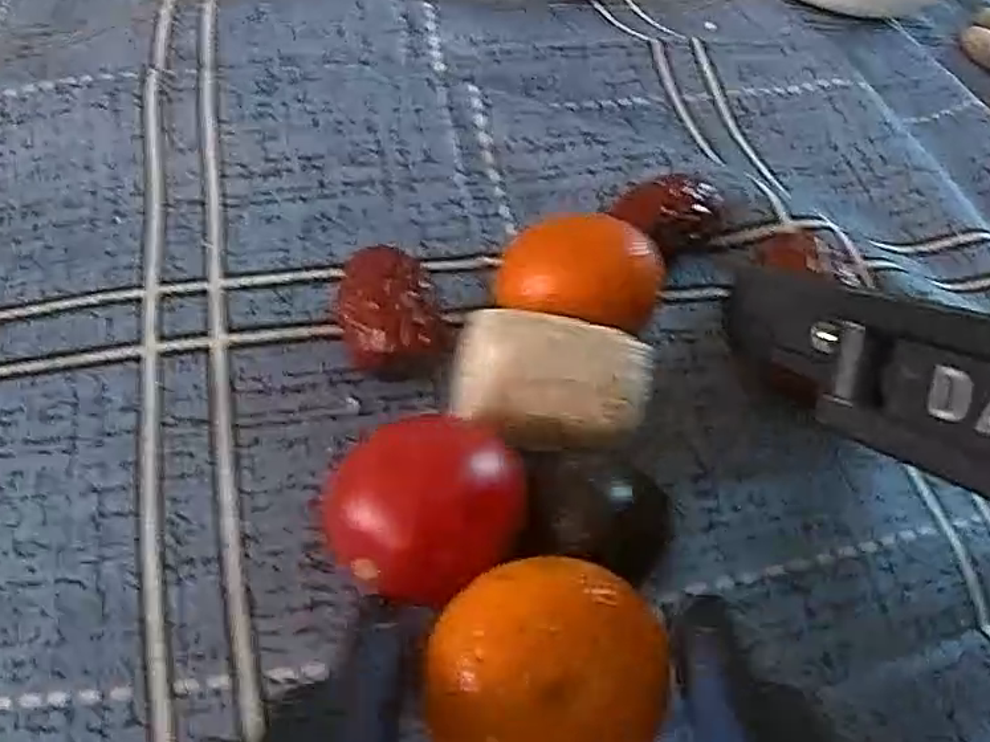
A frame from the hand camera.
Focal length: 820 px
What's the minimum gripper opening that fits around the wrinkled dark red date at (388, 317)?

2.0 cm

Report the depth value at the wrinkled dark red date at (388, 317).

Approximately 15.4 cm.

